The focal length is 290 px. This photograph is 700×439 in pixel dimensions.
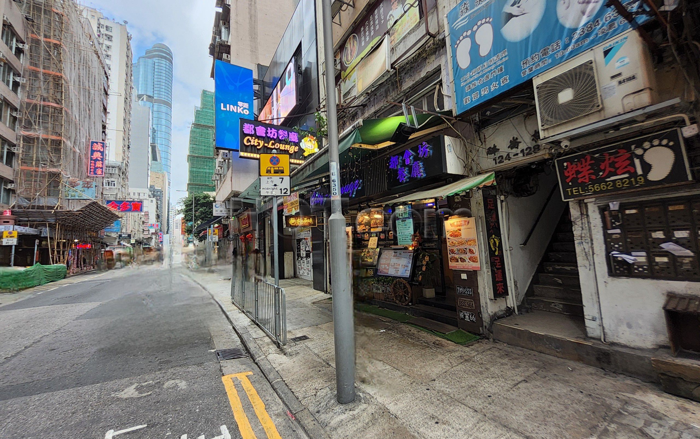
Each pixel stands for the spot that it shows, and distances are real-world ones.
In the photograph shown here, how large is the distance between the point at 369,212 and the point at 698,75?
7.28 meters

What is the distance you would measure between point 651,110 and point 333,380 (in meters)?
4.94

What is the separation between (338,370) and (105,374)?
3.78 metres

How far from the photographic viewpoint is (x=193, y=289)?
44.4 feet

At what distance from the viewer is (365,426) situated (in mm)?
2973

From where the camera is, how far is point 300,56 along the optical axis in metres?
14.3

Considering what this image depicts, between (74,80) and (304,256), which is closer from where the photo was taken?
(304,256)

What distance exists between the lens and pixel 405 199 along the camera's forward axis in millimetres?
5488

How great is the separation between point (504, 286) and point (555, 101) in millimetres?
3176

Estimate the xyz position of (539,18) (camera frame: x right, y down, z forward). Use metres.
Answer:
(2.66, -2.83, 4.05)

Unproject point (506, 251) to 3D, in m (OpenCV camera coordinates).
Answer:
(2.97, 0.61, 5.44)

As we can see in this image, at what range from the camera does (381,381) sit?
3.89 m

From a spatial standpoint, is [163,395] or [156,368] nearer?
[163,395]

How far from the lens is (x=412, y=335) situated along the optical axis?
18.2 feet

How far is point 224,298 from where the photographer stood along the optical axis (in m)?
10.5

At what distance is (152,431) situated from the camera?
119 inches

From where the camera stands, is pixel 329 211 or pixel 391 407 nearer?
pixel 391 407

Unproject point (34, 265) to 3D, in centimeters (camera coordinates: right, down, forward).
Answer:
(-1853, 271, 1689)

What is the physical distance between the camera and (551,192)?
6.27m

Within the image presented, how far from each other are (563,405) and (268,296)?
5043 millimetres

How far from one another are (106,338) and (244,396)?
443 centimetres

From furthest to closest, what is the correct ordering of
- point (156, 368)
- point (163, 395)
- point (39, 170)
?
point (39, 170), point (156, 368), point (163, 395)

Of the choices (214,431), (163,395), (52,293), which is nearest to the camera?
(214,431)
